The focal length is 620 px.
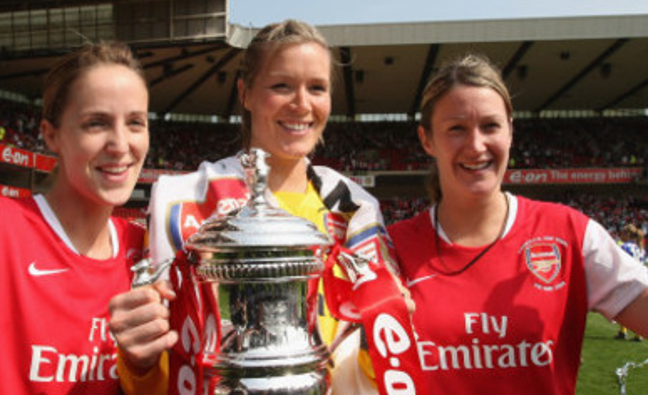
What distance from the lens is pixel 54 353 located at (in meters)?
1.45

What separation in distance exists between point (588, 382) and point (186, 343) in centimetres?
684

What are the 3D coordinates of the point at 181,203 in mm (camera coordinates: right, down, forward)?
(-373, 16, 1617)

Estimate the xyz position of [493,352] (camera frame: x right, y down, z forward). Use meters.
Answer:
(0.47, 0.43, 1.74)

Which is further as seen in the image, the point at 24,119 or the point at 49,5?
the point at 24,119

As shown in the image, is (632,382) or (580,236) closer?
(580,236)

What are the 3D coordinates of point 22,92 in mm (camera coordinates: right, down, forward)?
(-14841, -5144, 30255)

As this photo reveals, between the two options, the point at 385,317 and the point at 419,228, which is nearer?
the point at 385,317

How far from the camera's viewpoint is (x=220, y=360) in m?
1.18

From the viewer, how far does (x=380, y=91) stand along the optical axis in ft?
106

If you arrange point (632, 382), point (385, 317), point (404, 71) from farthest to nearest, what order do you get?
point (404, 71) → point (632, 382) → point (385, 317)

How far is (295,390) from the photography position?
1.14 metres

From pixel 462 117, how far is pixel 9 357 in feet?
4.42

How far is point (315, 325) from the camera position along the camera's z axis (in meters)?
1.32

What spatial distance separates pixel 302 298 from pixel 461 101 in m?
0.87

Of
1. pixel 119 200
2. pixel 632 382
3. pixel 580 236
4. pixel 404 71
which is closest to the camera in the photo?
pixel 119 200

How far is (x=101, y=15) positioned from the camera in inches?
951

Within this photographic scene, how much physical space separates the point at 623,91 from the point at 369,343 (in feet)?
117

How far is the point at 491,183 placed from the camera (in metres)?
1.81

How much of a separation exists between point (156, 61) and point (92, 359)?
84.9 feet

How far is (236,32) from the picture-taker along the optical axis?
23716 millimetres

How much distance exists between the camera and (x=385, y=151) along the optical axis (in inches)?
1410

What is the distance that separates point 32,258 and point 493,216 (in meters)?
1.31
